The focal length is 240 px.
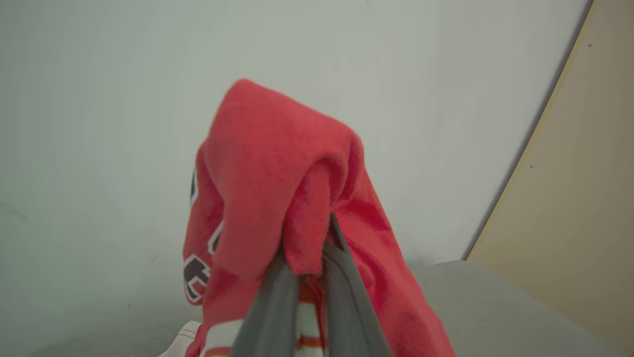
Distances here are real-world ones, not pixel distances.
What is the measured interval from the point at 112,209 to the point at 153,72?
0.604 ft

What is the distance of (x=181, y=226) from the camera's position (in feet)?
1.18

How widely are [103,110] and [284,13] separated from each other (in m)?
0.25

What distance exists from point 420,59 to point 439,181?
0.970 ft

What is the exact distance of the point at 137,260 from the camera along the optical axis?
349 mm

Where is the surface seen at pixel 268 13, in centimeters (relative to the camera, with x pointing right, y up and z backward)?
(-6.1, 23.7, -30.1)

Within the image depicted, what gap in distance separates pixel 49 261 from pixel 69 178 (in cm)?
12.1

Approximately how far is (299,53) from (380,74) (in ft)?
0.50

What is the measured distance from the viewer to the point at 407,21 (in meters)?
0.39

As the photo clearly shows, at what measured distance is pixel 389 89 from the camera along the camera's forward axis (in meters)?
0.43

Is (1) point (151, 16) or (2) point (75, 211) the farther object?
(2) point (75, 211)

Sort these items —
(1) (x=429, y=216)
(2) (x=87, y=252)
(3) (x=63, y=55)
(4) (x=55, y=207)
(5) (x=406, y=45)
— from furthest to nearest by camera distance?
1. (1) (x=429, y=216)
2. (5) (x=406, y=45)
3. (2) (x=87, y=252)
4. (4) (x=55, y=207)
5. (3) (x=63, y=55)

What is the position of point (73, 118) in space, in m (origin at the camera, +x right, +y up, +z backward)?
(-0.271, 0.088, -0.254)

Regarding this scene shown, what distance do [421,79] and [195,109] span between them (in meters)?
0.40

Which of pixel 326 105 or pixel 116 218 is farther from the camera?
pixel 326 105

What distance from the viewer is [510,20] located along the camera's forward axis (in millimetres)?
500

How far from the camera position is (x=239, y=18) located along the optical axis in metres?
0.29

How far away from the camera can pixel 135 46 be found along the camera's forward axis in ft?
0.84

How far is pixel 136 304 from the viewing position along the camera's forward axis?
0.38m

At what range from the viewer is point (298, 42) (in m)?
0.33

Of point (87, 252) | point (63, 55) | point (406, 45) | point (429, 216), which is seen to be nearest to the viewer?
point (63, 55)

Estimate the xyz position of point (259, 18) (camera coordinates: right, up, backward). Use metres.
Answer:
(-0.072, 0.228, -0.299)

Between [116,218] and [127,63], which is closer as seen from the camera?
[127,63]
